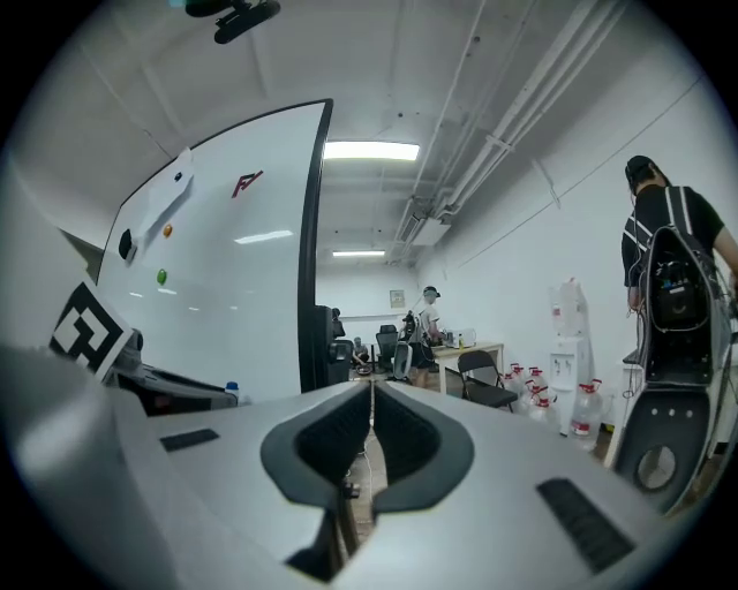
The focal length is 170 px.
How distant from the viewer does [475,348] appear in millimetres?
2041

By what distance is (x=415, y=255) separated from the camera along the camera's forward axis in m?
4.940

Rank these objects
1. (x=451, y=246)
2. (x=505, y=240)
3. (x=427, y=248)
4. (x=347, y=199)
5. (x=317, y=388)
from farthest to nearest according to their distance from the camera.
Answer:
(x=427, y=248), (x=451, y=246), (x=347, y=199), (x=505, y=240), (x=317, y=388)

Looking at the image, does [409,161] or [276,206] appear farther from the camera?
[409,161]

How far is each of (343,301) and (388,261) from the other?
1.737m

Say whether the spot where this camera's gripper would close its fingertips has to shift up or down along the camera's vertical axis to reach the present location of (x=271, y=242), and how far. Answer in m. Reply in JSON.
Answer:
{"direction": "up", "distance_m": 0.133}

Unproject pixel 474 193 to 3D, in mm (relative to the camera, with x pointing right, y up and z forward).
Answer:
(1748, 1758, 2476)

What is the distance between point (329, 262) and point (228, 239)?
4.943m

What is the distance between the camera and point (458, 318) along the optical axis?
3.225 meters

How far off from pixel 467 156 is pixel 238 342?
3.176 m

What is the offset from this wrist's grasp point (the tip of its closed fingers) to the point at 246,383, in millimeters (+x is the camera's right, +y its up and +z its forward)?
(-168, -68, 89)

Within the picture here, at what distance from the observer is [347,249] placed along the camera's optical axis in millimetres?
4477

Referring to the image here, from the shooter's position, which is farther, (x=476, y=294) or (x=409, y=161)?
(x=476, y=294)

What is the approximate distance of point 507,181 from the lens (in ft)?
5.758

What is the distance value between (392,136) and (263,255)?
2842mm

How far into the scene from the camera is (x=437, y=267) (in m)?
4.030

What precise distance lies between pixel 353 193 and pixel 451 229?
2096 millimetres

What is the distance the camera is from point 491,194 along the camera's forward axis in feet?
6.884

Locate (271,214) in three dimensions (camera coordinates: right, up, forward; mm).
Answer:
(-163, 131, 246)

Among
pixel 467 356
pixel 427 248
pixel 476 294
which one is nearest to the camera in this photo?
pixel 467 356

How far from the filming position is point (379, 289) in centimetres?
489.6

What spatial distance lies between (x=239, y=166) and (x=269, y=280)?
0.309 metres

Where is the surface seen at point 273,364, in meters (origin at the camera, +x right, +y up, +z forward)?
(-0.128, -0.090, 0.201)

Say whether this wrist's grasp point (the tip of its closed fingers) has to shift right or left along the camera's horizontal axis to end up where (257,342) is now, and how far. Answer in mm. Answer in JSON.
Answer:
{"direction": "left", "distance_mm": 148}

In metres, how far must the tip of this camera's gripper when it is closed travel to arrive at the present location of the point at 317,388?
0.112

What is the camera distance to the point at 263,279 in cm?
22.4
